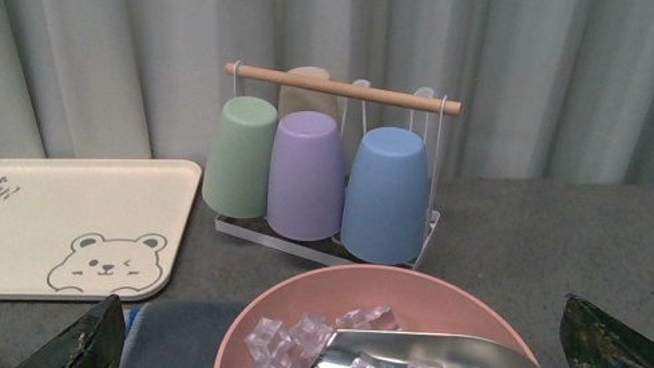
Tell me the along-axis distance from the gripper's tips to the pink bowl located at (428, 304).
The pink bowl located at (428, 304): 8.9 in.
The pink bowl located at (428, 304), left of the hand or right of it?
Right.
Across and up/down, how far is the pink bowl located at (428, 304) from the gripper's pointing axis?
Move the gripper 3.8 in to the right and 8.0 in down.
